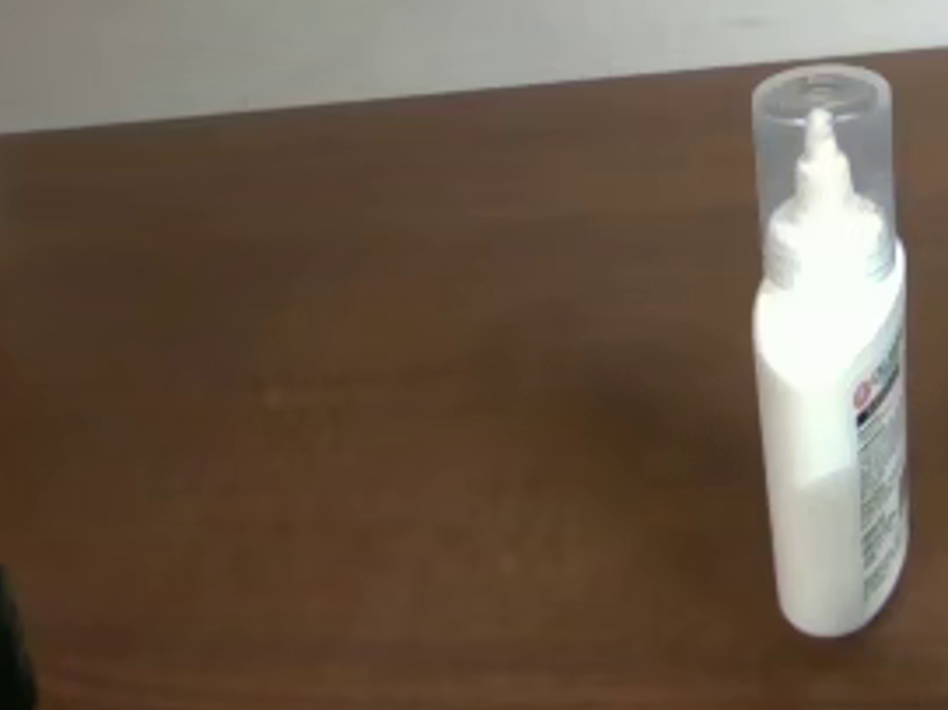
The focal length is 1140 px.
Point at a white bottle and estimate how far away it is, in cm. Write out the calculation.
Pixel: (830, 299)
Edges: (757, 352), (904, 350)
Span in pixels = sqrt((904 - 757)**2 + (352 - 350)**2) = 147 px
Real span ~ 3.4 cm
Distance from the camera = focal length * real span / span in pixels = 1140 * 3.4 / 147 = 26.4 cm
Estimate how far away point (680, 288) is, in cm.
45.4
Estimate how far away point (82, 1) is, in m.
0.688
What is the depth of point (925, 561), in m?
0.312
